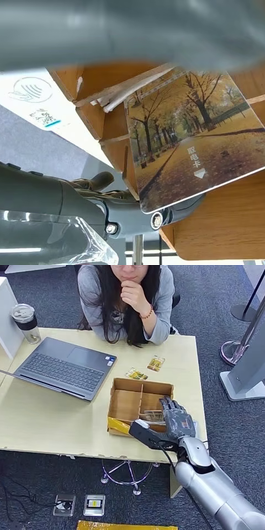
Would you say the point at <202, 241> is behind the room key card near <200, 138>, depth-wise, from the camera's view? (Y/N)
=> Y
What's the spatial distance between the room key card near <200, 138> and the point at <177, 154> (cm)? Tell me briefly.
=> ~1.0 cm
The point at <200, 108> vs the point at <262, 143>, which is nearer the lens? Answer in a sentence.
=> The closer one is the point at <262, 143>.
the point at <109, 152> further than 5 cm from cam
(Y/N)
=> Y
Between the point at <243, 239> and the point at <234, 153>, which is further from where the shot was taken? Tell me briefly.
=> The point at <243, 239>.
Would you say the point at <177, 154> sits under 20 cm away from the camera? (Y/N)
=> Y
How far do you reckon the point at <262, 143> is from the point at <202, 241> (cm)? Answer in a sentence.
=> I'd say 11.3 cm.
